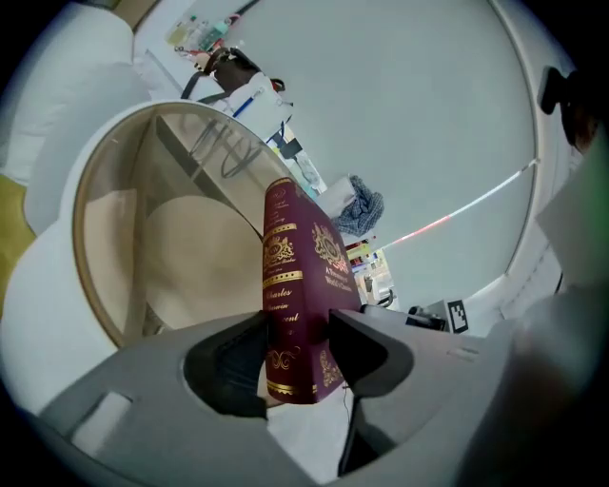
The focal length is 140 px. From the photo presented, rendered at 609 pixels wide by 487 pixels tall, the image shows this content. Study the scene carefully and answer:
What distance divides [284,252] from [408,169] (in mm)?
912

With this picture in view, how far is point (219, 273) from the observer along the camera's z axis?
15.23 inches

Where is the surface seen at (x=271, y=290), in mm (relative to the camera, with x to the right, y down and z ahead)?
(-26, 39, 111)

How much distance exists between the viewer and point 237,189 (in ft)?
1.946

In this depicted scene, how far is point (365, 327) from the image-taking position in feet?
0.245

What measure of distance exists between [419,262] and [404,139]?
949mm

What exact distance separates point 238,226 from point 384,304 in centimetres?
127.4

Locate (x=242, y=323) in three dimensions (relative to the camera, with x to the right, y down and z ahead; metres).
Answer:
(-0.040, 0.053, 0.082)

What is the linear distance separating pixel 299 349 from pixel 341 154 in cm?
82.4

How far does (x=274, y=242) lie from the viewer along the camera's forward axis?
0.406ft

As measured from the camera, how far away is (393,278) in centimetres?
113.9

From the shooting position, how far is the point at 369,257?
0.906 meters

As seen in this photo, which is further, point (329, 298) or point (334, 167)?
point (334, 167)

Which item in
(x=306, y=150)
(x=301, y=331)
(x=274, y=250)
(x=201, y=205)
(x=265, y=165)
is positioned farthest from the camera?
(x=306, y=150)

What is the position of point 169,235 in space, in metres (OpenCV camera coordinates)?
(-0.339, -0.017, 0.285)

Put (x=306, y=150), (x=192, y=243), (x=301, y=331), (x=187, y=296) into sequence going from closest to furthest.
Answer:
1. (x=301, y=331)
2. (x=187, y=296)
3. (x=192, y=243)
4. (x=306, y=150)

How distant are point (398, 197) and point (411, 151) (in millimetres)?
274

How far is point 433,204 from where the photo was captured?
2.410 ft

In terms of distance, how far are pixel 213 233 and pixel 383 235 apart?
0.970 m

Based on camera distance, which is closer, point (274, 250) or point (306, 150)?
point (274, 250)

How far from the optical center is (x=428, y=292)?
122.7 cm

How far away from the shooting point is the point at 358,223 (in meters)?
0.682
